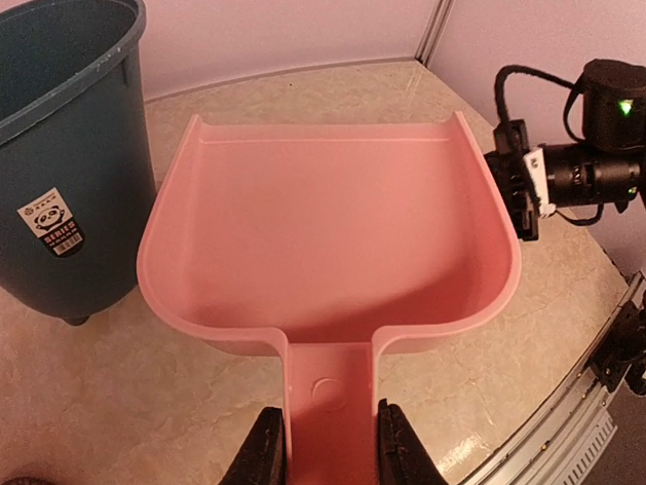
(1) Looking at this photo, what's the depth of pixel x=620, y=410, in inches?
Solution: 14.5
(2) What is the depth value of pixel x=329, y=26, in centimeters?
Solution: 65.2
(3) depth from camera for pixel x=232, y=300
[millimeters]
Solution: 139
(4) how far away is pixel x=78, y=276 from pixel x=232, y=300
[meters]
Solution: 0.204
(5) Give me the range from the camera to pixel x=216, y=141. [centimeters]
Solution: 17.8
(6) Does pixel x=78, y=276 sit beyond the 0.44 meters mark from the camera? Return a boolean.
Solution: False
